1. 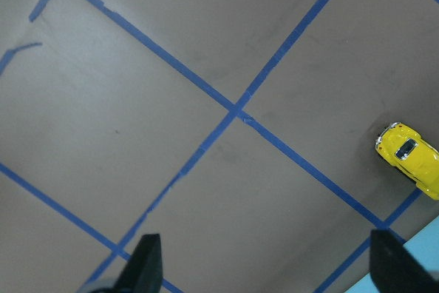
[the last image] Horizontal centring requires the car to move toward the left.
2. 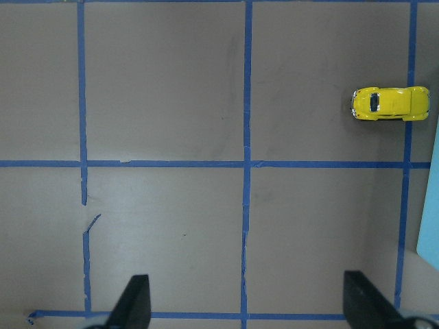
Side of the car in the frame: right.
